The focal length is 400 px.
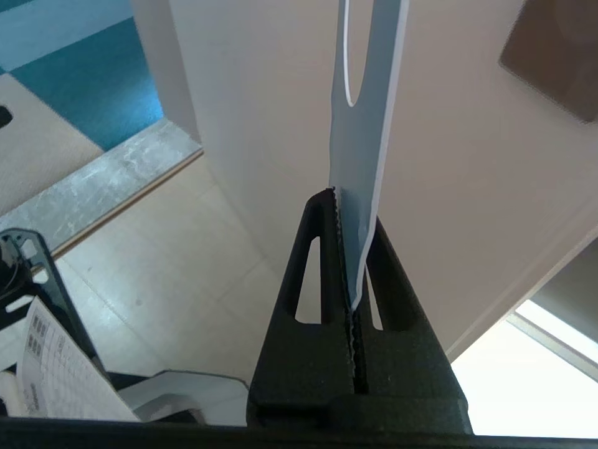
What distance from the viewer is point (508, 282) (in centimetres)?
34.8

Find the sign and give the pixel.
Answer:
(362, 143)

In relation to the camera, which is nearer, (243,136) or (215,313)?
(243,136)

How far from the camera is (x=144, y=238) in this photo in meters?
1.183

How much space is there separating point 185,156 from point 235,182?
364mm

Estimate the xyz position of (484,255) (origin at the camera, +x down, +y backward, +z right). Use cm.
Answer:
(2.7, -35.4, 16.4)

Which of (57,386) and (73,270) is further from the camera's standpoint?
(73,270)

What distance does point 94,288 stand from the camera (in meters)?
1.091

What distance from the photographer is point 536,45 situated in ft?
0.762

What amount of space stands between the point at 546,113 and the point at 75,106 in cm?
167.5

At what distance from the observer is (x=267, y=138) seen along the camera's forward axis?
725mm

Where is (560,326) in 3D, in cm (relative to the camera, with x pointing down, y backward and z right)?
(25.0, -98.2, 64.1)

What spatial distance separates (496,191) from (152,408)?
64.9cm

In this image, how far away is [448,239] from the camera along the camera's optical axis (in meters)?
0.390

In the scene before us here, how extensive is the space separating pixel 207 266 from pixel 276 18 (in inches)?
30.32

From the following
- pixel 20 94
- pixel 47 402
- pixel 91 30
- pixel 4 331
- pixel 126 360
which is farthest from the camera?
pixel 91 30

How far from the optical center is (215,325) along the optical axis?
41.09 inches

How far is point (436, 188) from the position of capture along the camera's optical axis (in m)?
0.375
